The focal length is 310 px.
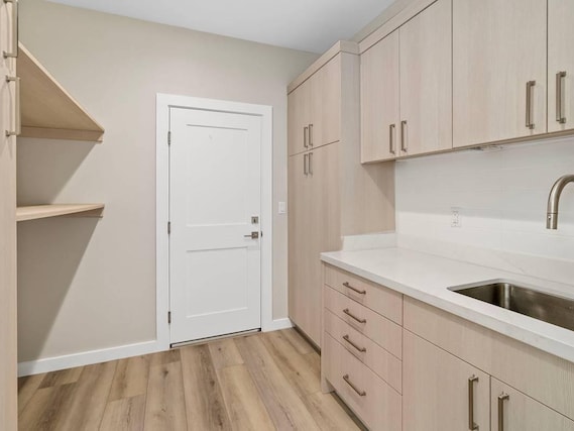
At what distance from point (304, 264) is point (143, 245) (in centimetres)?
134

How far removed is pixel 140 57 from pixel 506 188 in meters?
2.73

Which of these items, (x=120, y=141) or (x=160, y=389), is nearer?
(x=160, y=389)

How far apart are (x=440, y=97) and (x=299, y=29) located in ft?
5.24

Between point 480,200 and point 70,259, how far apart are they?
2816 mm

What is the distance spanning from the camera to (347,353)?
1.71 metres

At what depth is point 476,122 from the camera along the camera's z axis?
4.50 ft

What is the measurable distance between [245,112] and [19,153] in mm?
1703

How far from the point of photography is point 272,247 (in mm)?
2906

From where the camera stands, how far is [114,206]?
95.0 inches

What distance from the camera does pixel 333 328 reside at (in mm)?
1862

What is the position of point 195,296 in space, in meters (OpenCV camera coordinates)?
(-0.80, 0.70, 2.66)

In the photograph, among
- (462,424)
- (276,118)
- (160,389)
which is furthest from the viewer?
(276,118)

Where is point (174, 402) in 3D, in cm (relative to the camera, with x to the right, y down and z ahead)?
(-70, 116, 190)

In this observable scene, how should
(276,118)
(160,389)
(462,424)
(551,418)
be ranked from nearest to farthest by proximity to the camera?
(551,418) → (462,424) → (160,389) → (276,118)

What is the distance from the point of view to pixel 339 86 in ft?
6.88

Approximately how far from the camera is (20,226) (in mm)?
2205

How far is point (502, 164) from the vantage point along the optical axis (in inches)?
61.3

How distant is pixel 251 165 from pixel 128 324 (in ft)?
5.52

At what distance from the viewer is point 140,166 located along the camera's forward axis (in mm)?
2477

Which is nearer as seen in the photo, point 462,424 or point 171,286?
point 462,424

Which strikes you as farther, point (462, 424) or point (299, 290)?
point (299, 290)

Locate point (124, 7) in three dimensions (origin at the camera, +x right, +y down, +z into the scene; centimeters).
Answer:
(-123, -157, 232)
